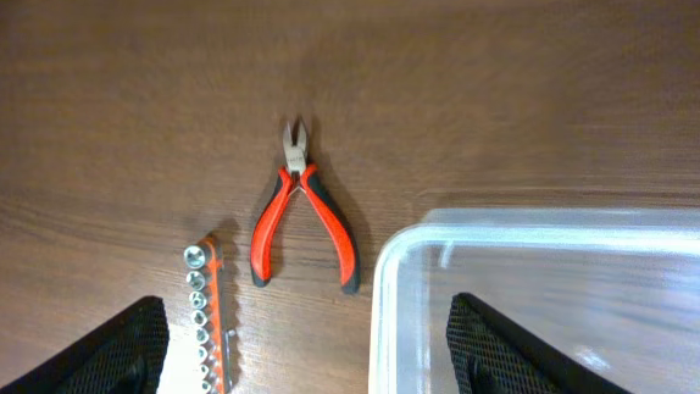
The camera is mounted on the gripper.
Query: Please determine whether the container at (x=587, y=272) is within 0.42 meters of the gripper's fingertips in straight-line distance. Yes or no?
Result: yes
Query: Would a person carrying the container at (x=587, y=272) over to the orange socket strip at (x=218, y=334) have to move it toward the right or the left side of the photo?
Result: left
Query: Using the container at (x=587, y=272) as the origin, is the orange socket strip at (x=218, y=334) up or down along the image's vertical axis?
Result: down
